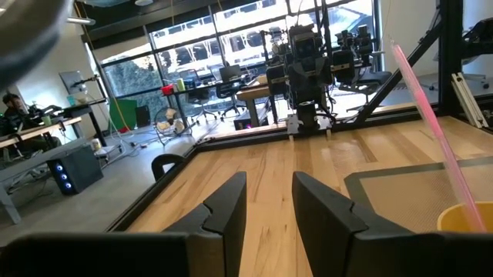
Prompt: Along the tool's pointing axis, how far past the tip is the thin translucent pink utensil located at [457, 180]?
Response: Approx. 6.8 centimeters.

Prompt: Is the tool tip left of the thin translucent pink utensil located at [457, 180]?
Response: Yes.

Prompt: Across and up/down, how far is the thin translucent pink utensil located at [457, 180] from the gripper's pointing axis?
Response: 14.7 centimeters to the right; 3.6 centimeters down.

